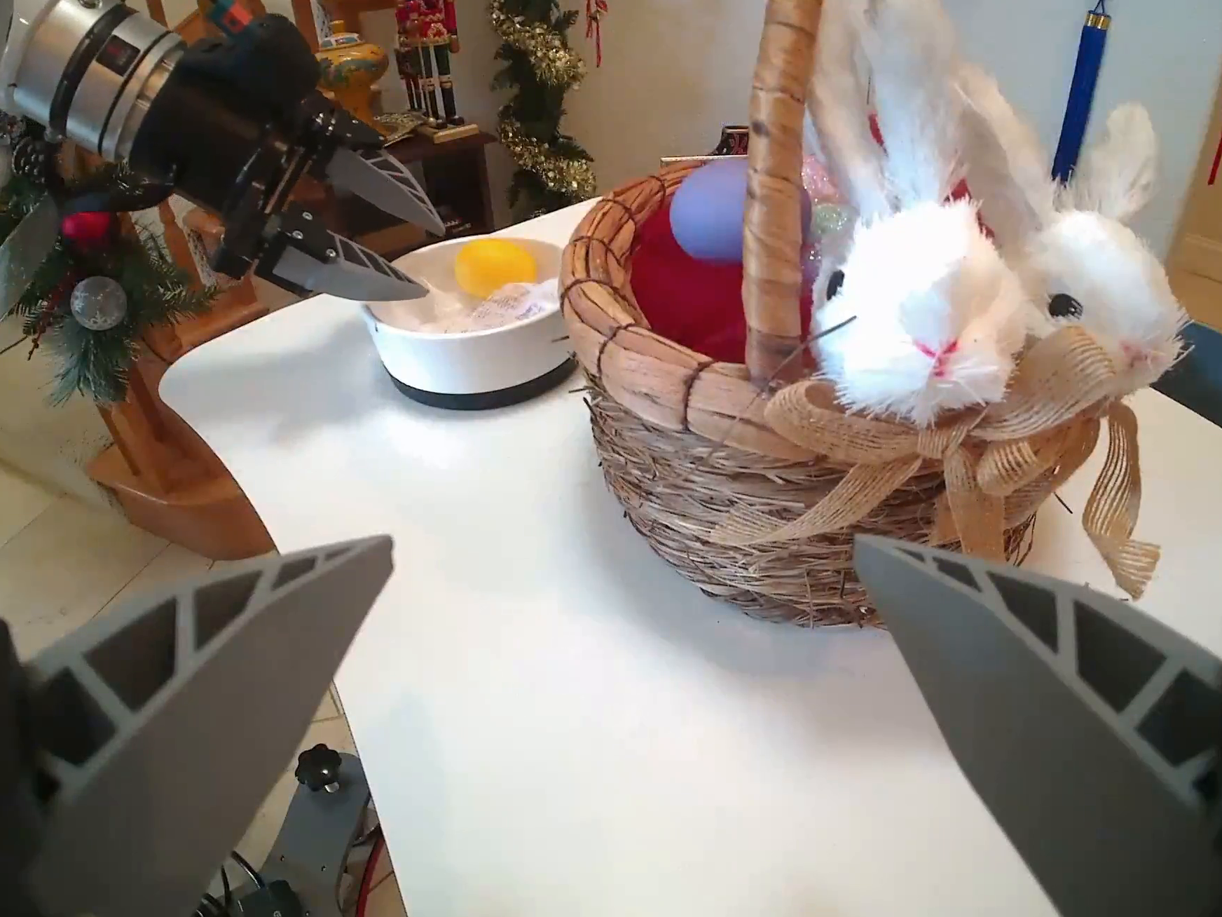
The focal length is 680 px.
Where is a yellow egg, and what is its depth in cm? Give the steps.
Location: (490, 263)
Opposite edges: (455, 277), (529, 252)
Apparent span = √((529 - 455)² + (277 - 252)²) = 78 px
Real span ≈ 5.1 cm
Depth = focal length × real span / apparent span = 680 × 5.1 / 78 = 44.5 cm
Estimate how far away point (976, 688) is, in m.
0.075
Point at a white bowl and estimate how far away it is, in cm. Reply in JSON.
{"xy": [471, 370], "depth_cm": 36.5}
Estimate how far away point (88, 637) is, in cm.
6.3
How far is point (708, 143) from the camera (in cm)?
158.4
